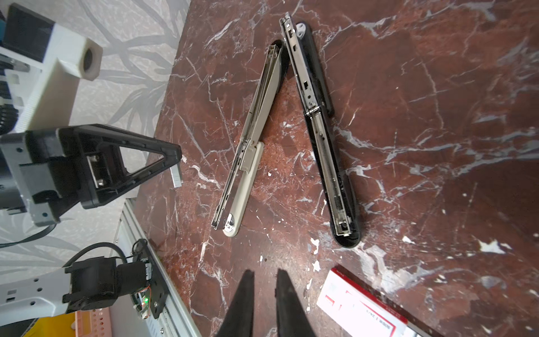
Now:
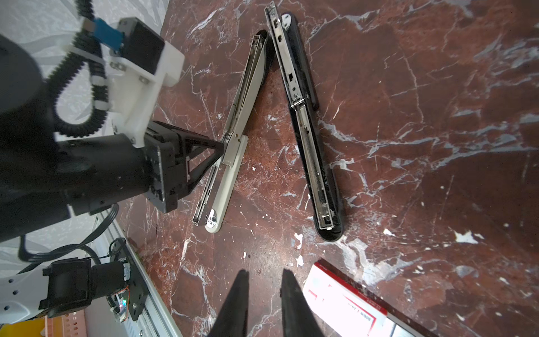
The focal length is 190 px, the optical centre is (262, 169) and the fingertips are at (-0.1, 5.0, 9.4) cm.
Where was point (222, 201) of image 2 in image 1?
[239, 205]
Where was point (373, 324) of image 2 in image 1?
[393, 332]
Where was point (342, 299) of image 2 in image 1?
[360, 306]
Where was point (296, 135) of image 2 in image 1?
[311, 142]
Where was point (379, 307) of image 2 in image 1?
[399, 316]
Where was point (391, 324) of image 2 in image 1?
[411, 333]
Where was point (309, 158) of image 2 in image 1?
[325, 164]
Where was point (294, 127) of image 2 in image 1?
[309, 134]
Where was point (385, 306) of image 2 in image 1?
[405, 314]
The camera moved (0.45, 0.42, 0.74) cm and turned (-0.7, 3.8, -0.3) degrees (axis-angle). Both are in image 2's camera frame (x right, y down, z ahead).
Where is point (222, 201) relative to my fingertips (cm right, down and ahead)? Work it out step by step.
In image 1: (239, 205)
Lens distortion: small
Corrected for the turn = (239, 205) rotated by (0.7, -3.8, 0.3) degrees = (226, 203)
Disparity in x = 226 - 222 = 4 px, too small to triangulate
Depth ≈ 29.0 cm
Right of the camera ≈ -6.2 cm
Down from the camera ≈ 4.4 cm
From the fingertips = (right, down, depth) - fingertips = (-6.2, 4.4, 29.0) - (-0.1, 5.0, 9.4) = (-6.1, -0.6, 19.6) cm
If I closed now, would that point be between the fingertips? no
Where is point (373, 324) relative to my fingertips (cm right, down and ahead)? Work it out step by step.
In image 1: (393, 332)
Lens distortion: small
Corrected for the turn = (393, 332) rotated by (0.7, -3.8, 0.3) degrees = (373, 322)
Disparity in y = 322 - 324 = -2 px, too small to triangulate
Depth ≈ 16.2 cm
Right of the camera ≈ 9.5 cm
Down from the camera ≈ 12.4 cm
From the fingertips = (right, down, depth) - fingertips = (9.5, 12.4, 16.2) - (-0.1, 5.0, 9.4) = (9.6, 7.4, 6.8) cm
If I closed now, would that point be between the fingertips? no
